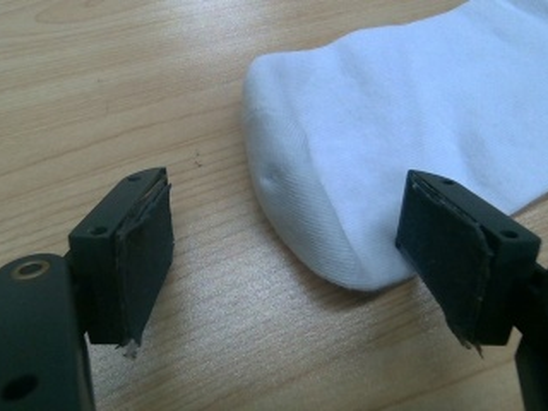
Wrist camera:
How much distance separates the camera from pixel column 338, row 353? No need to be exact.

9 cm.

Pixel column 141, row 204 vs pixel column 391, row 74: is the first one farther from the camera?

No.

Depth of pixel column 187, row 119 from the viewer? No need to be exact.

12 cm.

Which of these is closer to the viewer: pixel column 511, row 93 or pixel column 279, row 93?

Pixel column 279, row 93.

